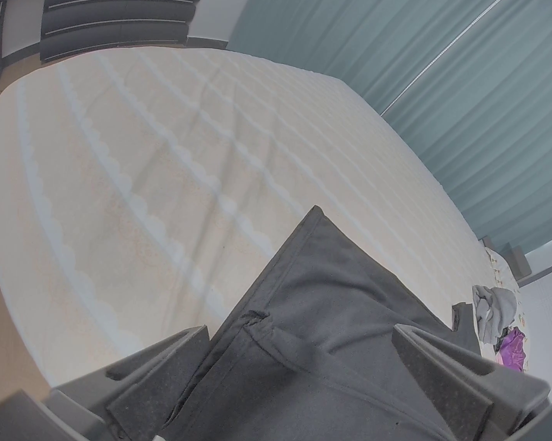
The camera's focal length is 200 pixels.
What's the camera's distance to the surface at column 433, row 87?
About 93.3 cm.
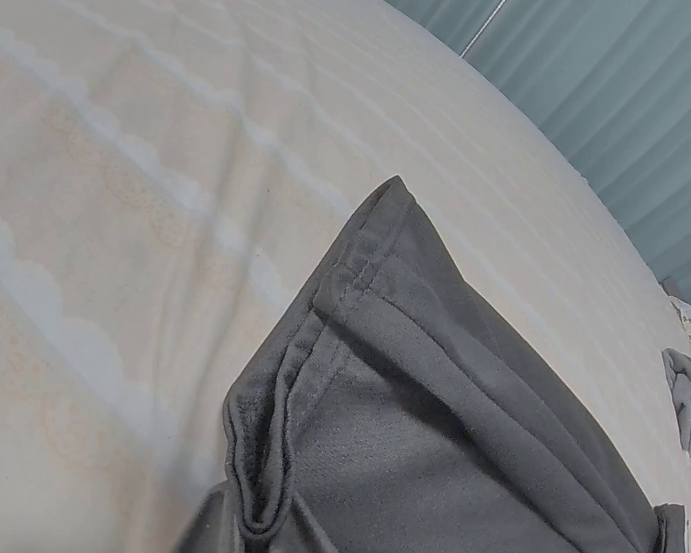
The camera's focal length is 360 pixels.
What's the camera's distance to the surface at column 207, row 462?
About 9.2 cm.
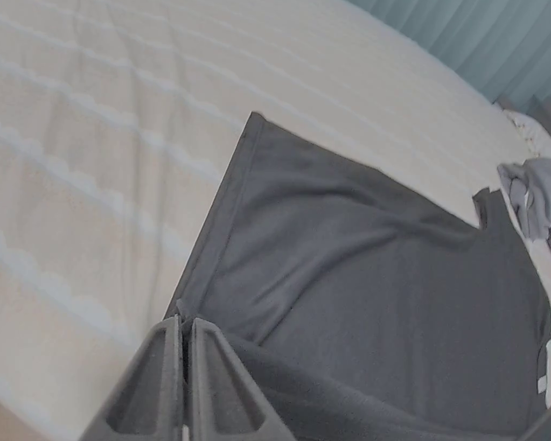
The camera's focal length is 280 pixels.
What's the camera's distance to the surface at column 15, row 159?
About 15.2 cm.
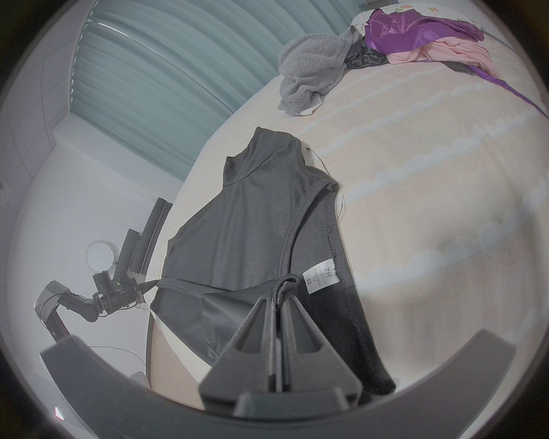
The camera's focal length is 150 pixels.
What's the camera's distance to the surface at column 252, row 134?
About 39.3 cm.
